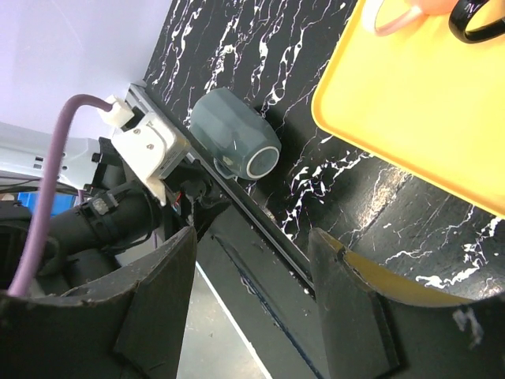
Question: Gripper tips nearest to the mug at <472, 35> or the handle at <414, 13>?
Answer: the mug

Question: The yellow tray at <414, 96>, relative to the gripper: left side or right side?
Answer: right

Question: Tell me the along-axis distance from the gripper's tips to the yellow tray at <414, 96>. Answer in inches.
Answer: 6.8 inches

